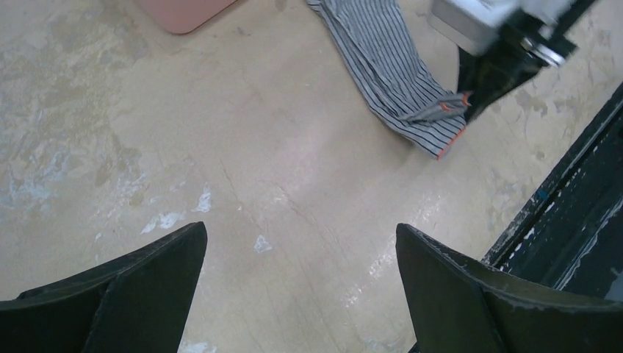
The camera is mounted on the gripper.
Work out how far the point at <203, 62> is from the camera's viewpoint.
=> approximately 33.7 cm
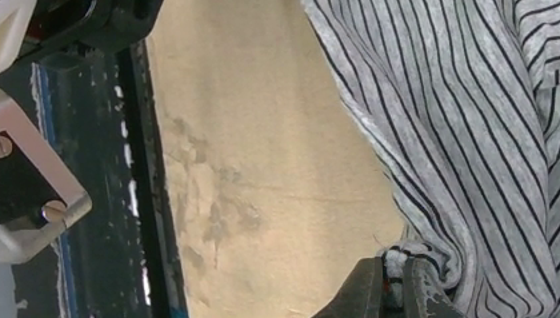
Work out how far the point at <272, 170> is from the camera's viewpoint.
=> approximately 27.0 cm
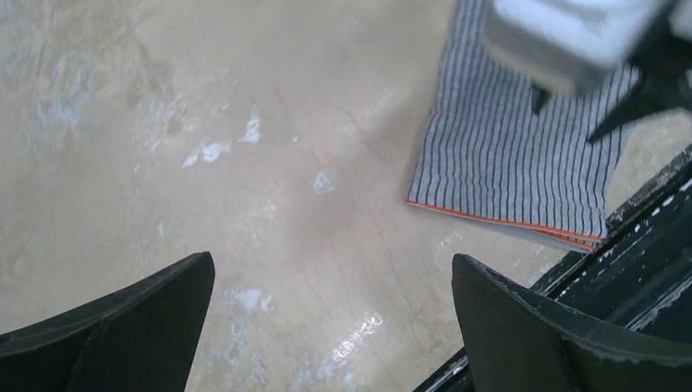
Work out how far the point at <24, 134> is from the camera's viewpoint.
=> approximately 31.4 cm
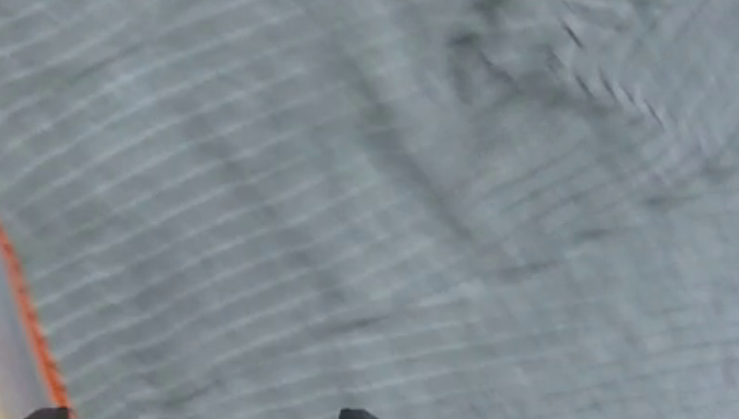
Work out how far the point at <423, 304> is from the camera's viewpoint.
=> approximately 21.4 cm
